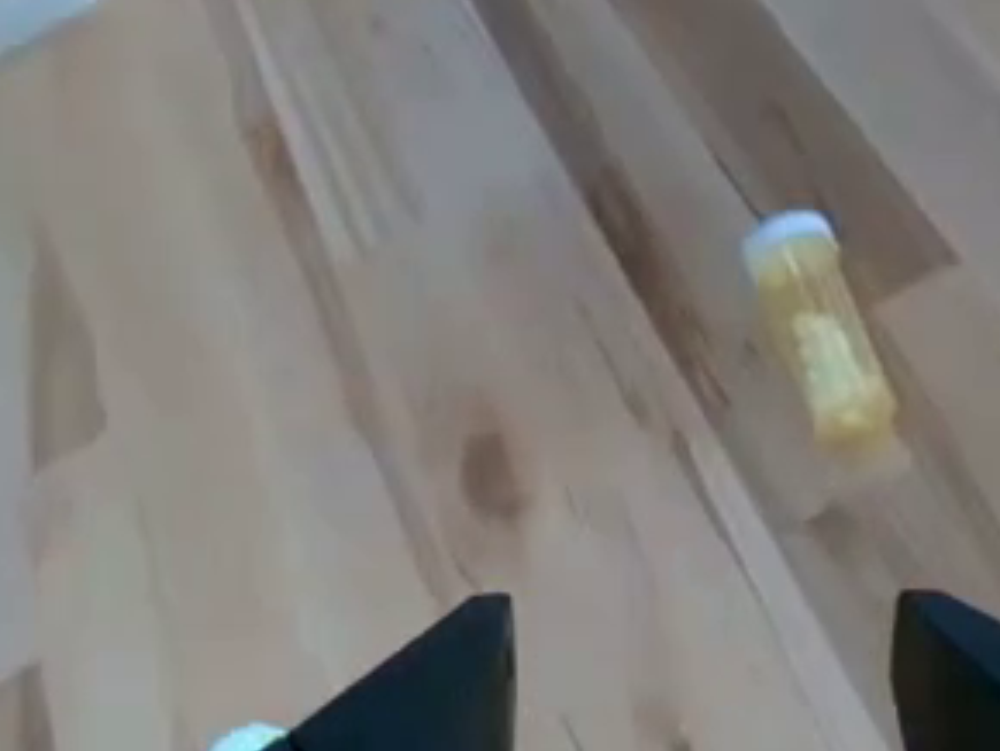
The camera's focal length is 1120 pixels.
how wide the yellow bottle is?
about 0.024 meters

Along whichever side is longest, how long is the yellow bottle?
about 0.072 meters

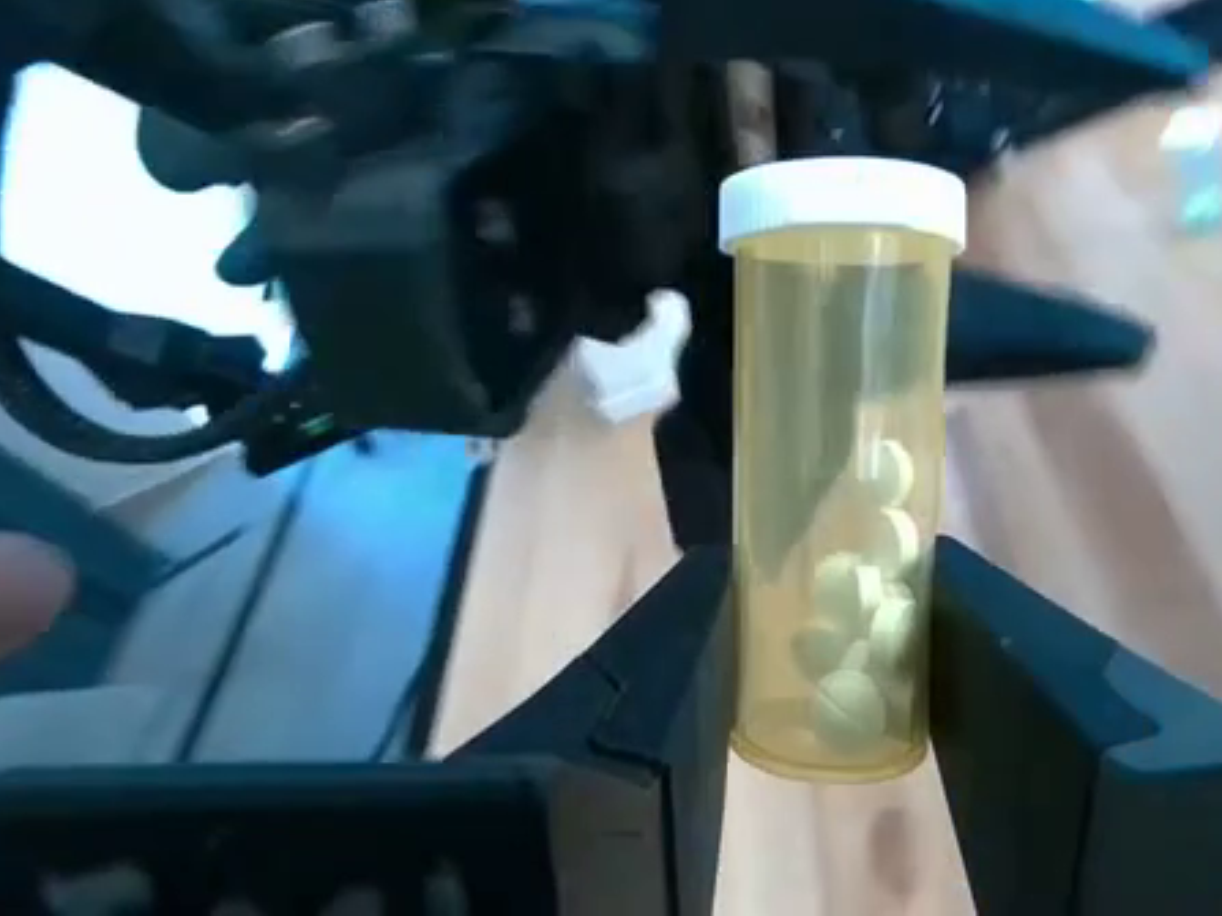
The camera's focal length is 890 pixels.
how wide the yellow medicine bottle is?
about 0.022 meters

Along whichever side is longest, how long is the yellow medicine bottle?
about 0.064 meters

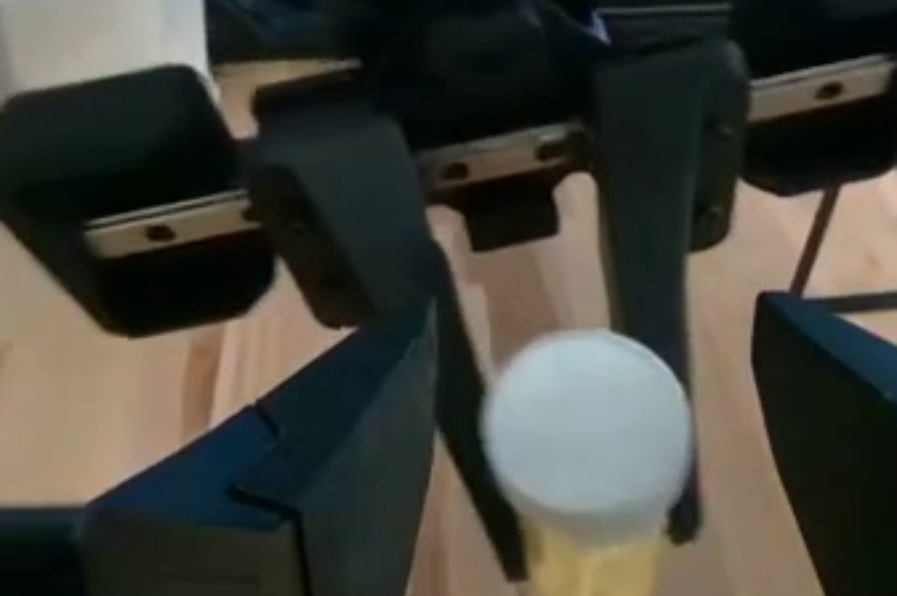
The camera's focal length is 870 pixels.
how wide the white cap at (584, 416) is?
about 0.027 meters

